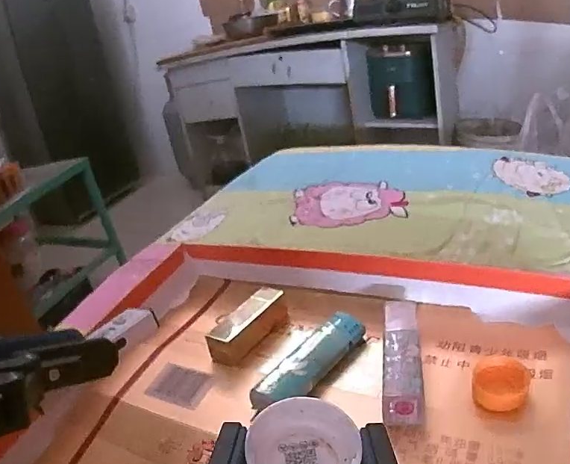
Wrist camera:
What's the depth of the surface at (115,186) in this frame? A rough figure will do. Approximately 2.80 meters.
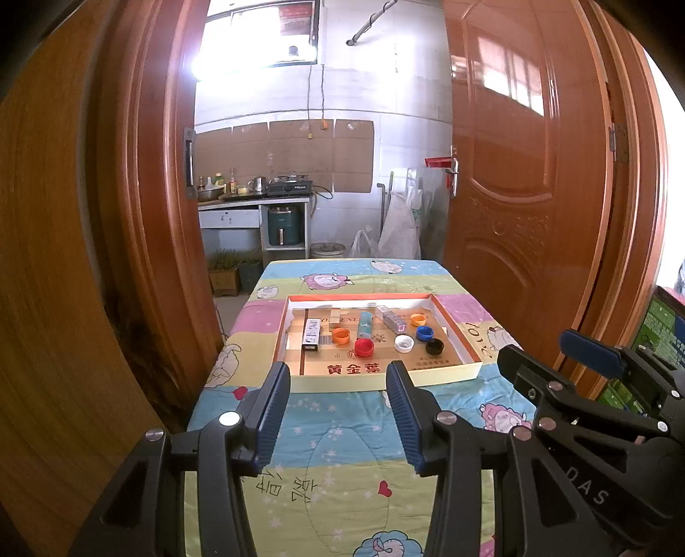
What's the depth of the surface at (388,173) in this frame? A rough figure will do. Approximately 2.09 meters.
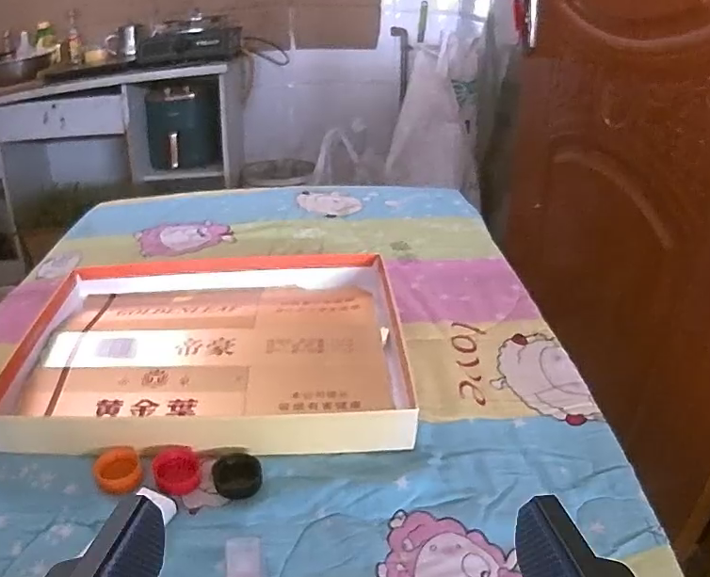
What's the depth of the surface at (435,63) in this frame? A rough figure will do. Approximately 1.66 meters.
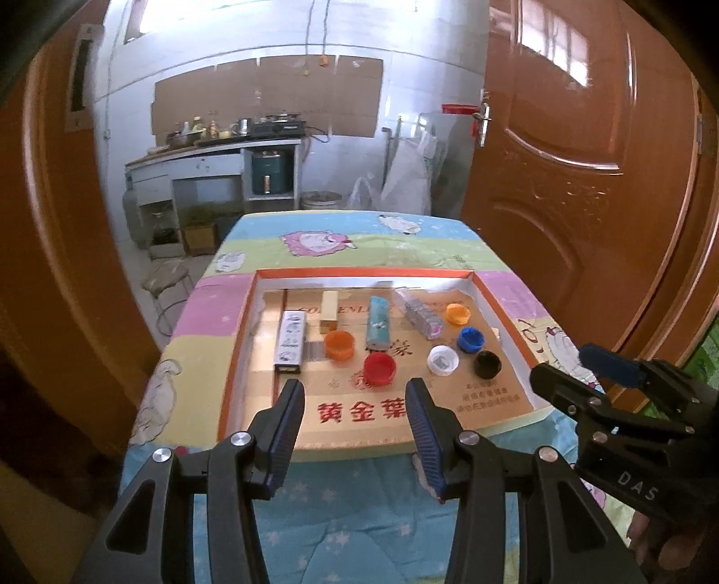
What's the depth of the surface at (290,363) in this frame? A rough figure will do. Approximately 0.24 meters.
